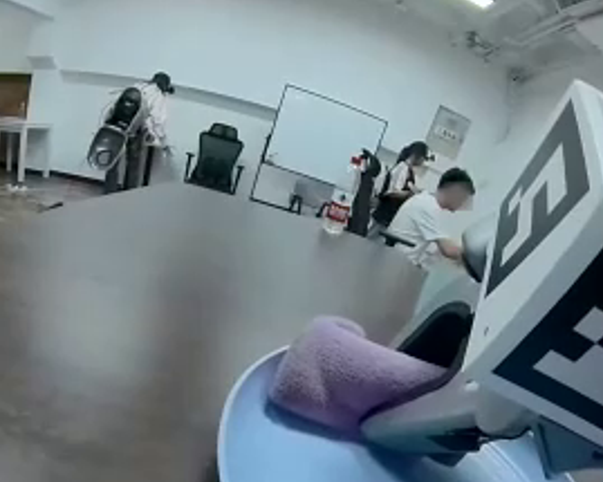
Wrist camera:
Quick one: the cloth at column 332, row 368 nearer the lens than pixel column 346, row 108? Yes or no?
yes
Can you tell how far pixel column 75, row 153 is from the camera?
approx. 4.56 m
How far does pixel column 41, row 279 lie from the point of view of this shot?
approx. 0.27 m
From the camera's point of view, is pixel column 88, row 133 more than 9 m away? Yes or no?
no
